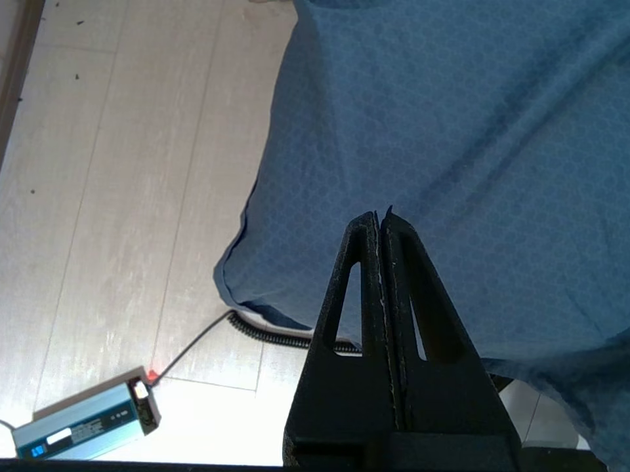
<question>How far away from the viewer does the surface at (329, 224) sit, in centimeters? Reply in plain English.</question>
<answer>The surface at (329, 224) appears at a camera distance of 27.4cm.</answer>
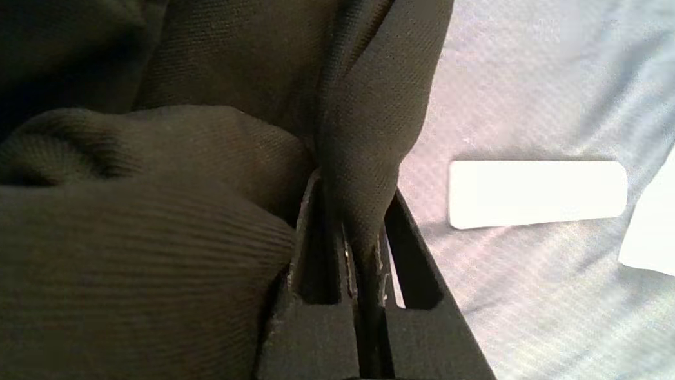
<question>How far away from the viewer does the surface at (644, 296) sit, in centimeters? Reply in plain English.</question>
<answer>The surface at (644, 296) appears at a camera distance of 39.9cm.</answer>
